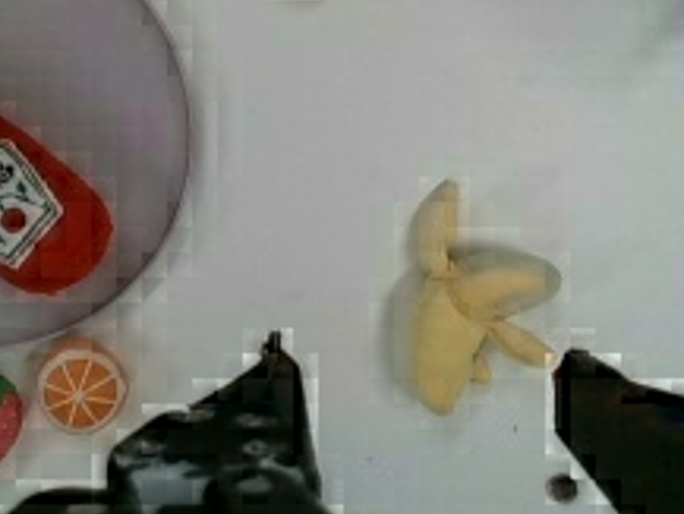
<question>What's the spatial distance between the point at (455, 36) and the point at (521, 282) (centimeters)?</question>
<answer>That's roughly 15.1 cm.</answer>
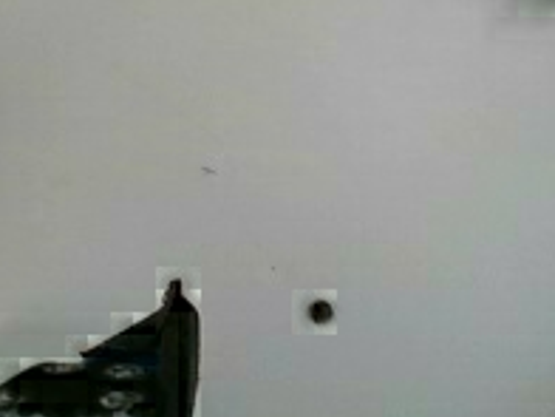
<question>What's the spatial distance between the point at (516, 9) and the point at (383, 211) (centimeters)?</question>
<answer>That's roughly 13.1 cm.</answer>
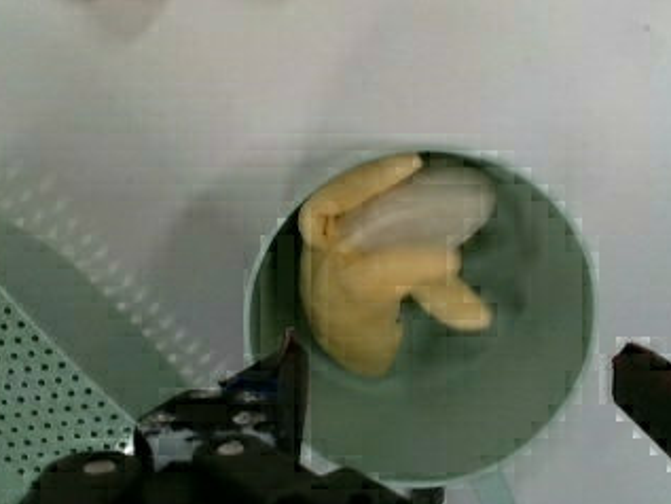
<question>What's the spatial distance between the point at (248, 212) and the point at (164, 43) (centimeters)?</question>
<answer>That's roughly 8.7 cm.</answer>
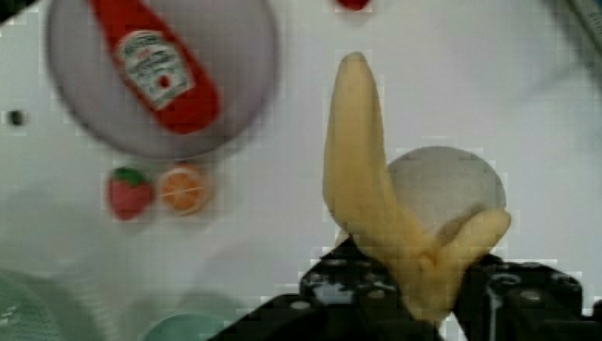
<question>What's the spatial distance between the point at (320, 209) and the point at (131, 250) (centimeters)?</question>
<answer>That's roughly 20.5 cm.</answer>
